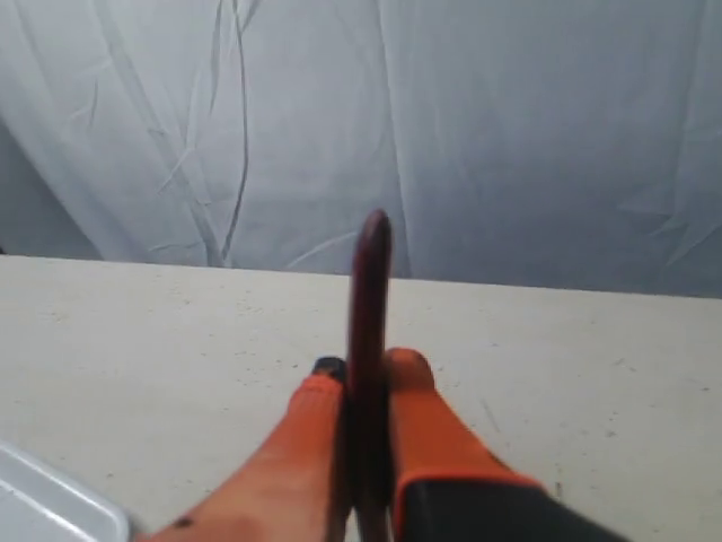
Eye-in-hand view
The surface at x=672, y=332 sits 0.384m from the camera.
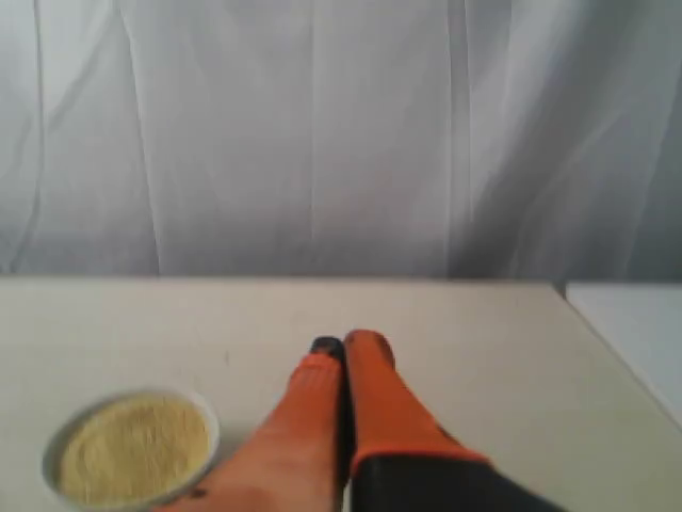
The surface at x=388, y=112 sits 0.750m from the camera.
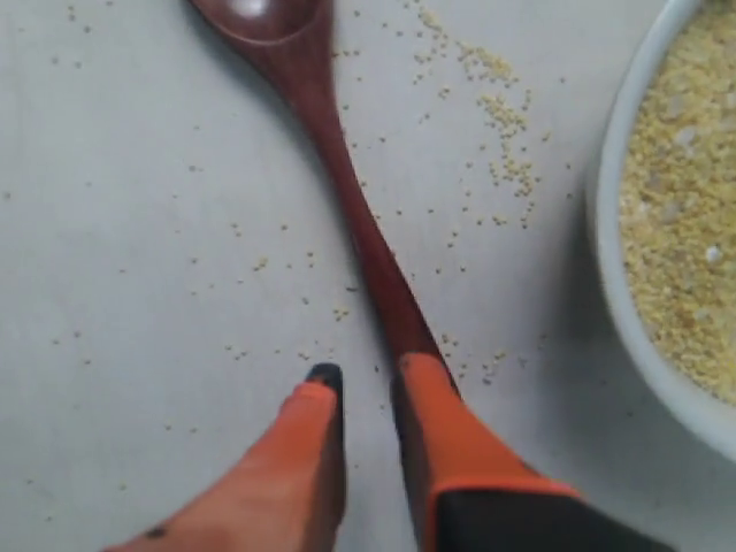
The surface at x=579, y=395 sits 0.173m from the camera.
